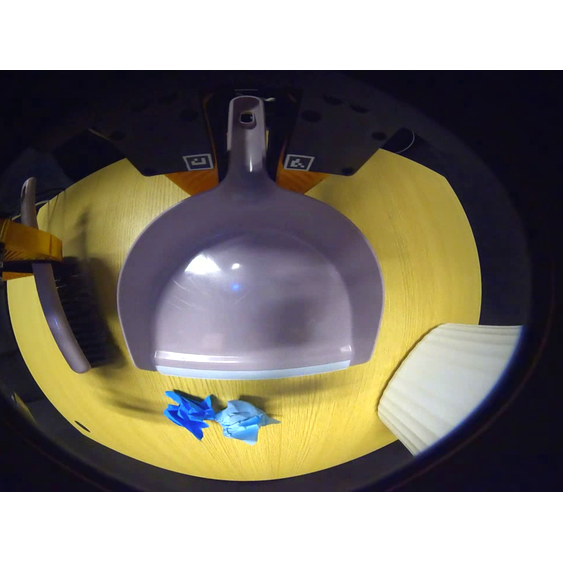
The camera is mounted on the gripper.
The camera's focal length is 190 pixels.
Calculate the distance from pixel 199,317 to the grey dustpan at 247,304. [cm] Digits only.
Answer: 4.3
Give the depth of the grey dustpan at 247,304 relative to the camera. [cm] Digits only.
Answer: 15.2
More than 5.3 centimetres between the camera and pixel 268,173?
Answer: yes
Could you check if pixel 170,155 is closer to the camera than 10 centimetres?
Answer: yes
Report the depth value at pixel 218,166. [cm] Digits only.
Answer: 7.6
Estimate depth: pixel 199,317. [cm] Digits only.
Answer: 14.4
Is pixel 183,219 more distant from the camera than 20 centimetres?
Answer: no
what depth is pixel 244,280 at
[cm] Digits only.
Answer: 15.2
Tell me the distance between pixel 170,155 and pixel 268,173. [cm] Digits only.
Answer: 6.1
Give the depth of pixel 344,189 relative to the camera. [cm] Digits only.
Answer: 19.5
